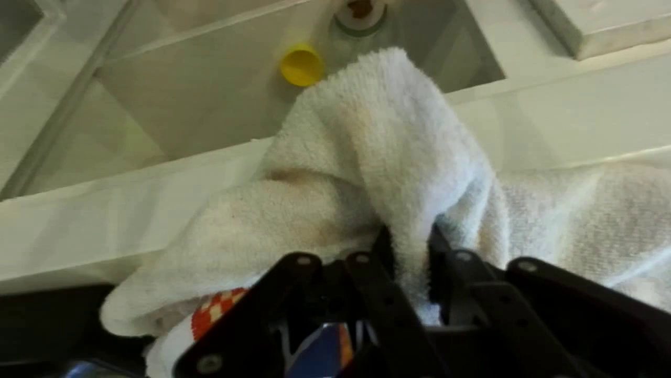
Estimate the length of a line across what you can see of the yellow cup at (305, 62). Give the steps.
Real span ≈ 5.8 cm
Edges: (286, 79), (317, 53)
Apparent span = √((317 − 286)² + (79 − 53)²) = 40 px
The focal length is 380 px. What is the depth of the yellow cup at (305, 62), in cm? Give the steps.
Distance from the camera = focal length × real span ÷ apparent span = 380 × 5.8 ÷ 40 = 55.1 cm
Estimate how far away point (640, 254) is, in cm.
15.9
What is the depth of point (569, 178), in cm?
17.1
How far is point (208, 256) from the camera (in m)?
0.16
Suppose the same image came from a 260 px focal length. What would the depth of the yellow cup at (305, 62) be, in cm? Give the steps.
Distance from the camera = focal length × real span ÷ apparent span = 260 × 5.8 ÷ 40 = 37.7 cm
